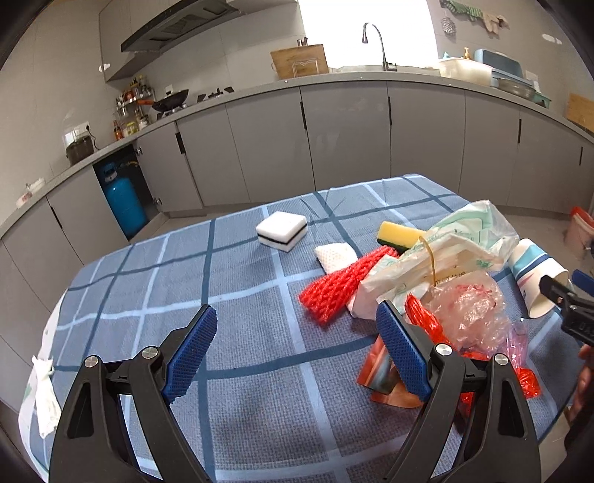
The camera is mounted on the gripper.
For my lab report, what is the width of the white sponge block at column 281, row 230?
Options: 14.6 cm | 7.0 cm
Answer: 7.0 cm
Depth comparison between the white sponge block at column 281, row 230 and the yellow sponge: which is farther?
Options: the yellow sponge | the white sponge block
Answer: the white sponge block
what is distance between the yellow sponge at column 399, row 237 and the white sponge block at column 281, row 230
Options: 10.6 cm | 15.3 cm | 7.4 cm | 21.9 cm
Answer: 15.3 cm
